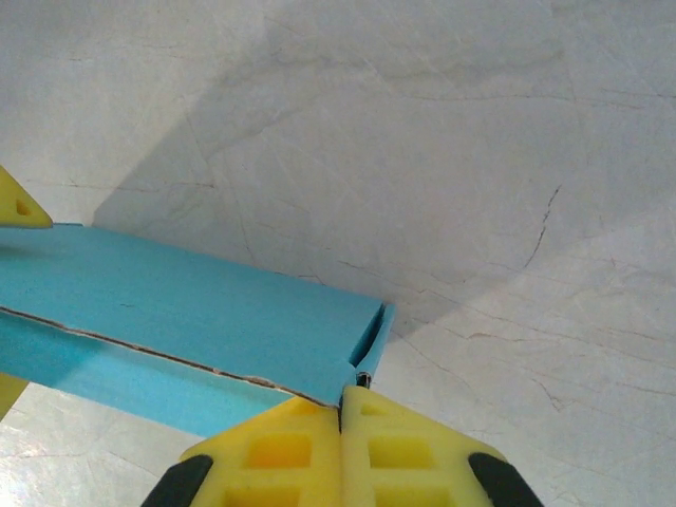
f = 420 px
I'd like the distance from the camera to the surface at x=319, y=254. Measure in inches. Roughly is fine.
9 in
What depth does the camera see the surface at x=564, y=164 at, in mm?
210 mm
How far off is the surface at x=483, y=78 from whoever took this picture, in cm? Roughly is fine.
22 cm
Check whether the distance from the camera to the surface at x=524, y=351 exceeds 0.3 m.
no
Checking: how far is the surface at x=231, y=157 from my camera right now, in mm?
245 mm
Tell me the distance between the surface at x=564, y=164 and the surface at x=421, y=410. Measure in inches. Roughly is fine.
6 in
